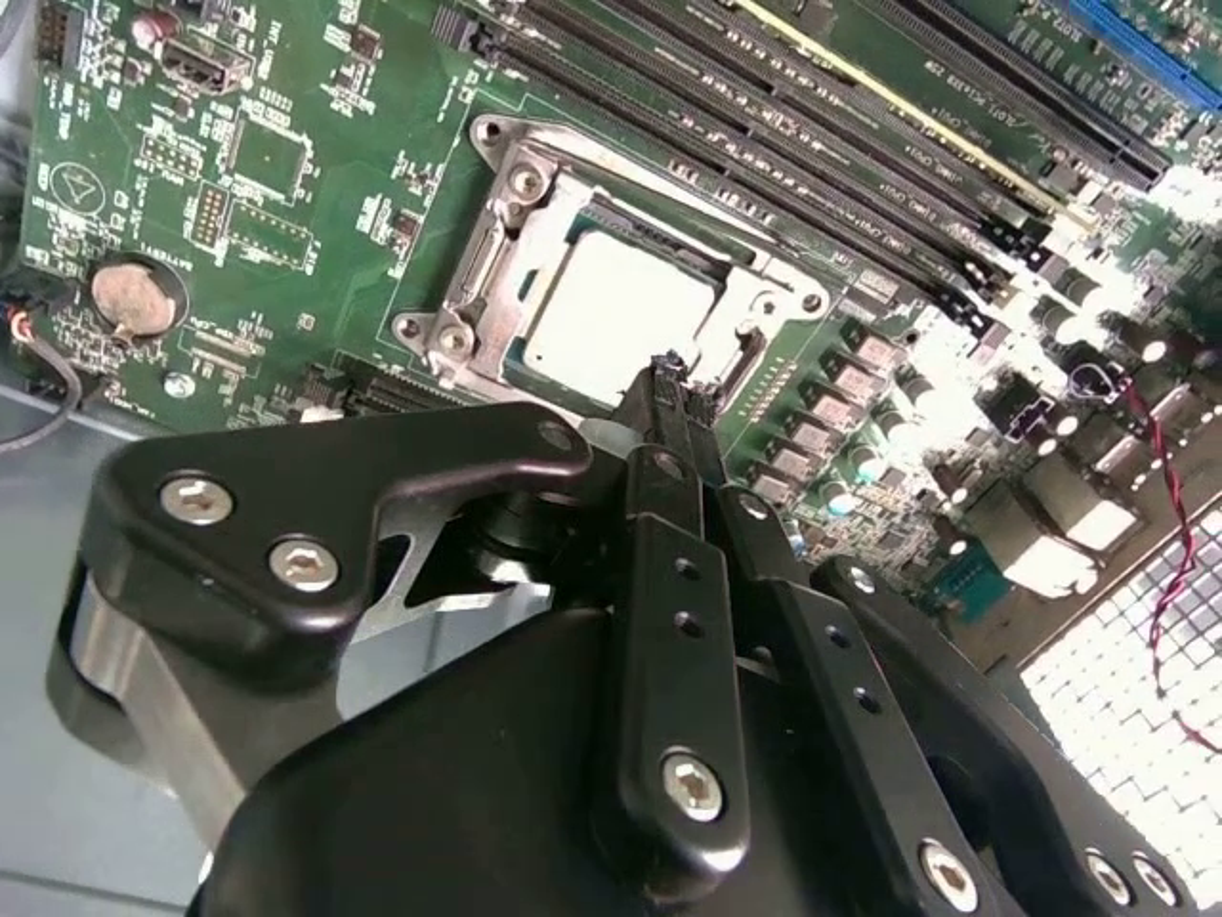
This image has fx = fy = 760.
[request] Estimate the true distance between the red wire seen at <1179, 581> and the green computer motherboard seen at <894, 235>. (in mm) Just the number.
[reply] 109
